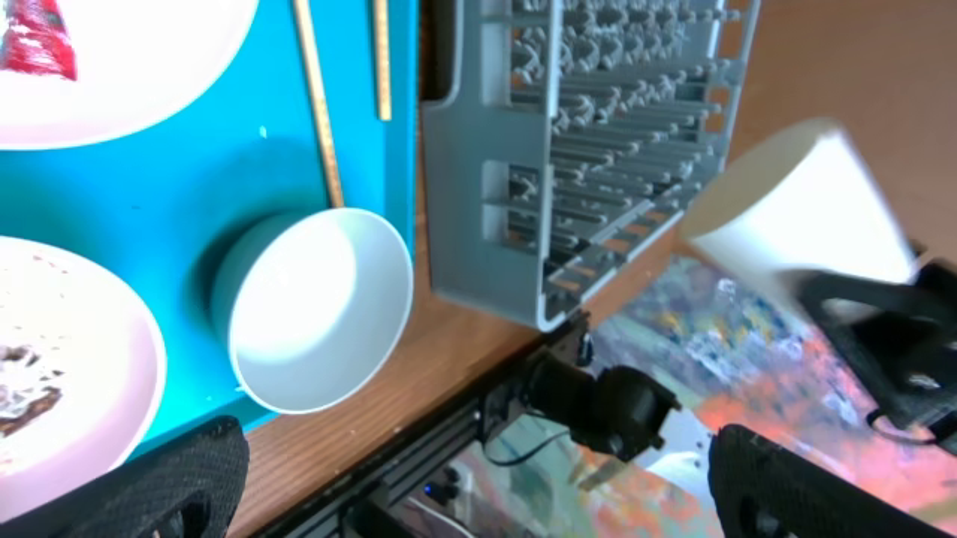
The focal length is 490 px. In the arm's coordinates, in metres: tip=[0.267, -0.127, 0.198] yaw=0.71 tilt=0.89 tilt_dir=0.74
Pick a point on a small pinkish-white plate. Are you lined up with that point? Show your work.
Small pinkish-white plate: at (75, 314)
Where the gripper would land if lowered vertically: (116, 218)
Error right in the picture ≈ -0.027 m
Error up in the picture ≈ -0.030 m
Picture right, in the arm's axes = (cos(yaw), sin(yaw)) = (cos(0.71), sin(0.71)) = (0.758, 0.652)
Picture up, in the arm's axes = (-sin(yaw), cos(yaw)) = (-0.652, 0.758)
Move = error right × picture right + error up × picture up = -0.027 × (0.758, 0.652) + (-0.030) × (-0.652, 0.758) = (-0.001, -0.040) m
New position = tip + move = (0.267, -0.127) + (-0.001, -0.040) = (0.266, -0.167) m
Distance to move = √((-0.001)² + (-0.040)²) = 0.040 m
Lined up (within 0.02 m)? 0.040 ≥ 0.02, so no
